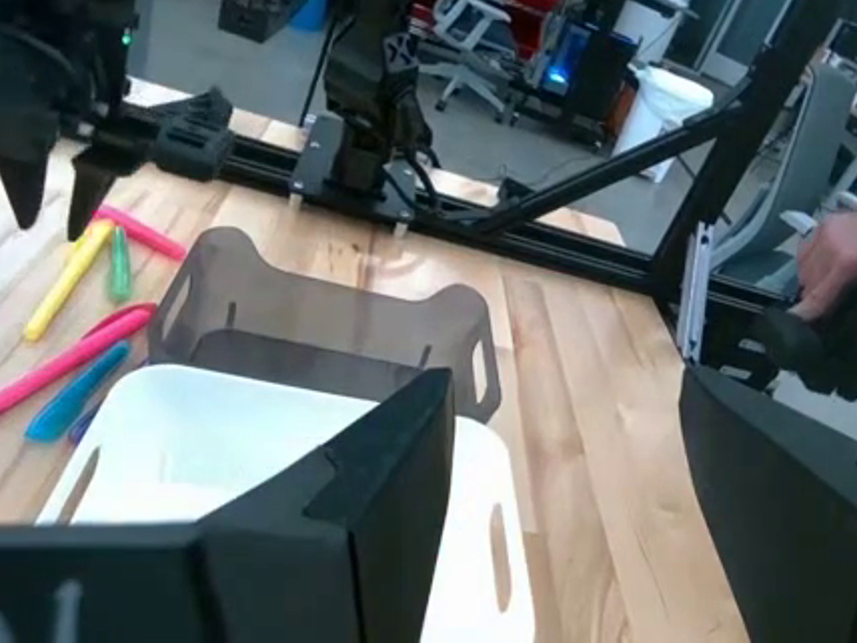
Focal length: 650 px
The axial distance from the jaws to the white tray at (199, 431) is nineteen centimetres.
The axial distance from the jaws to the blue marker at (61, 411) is twenty-two centimetres.
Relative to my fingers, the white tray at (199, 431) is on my left.
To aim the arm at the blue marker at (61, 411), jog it twenty-six centimetres left and thirteen centimetres down.
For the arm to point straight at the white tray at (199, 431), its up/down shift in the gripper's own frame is thirteen centimetres down.
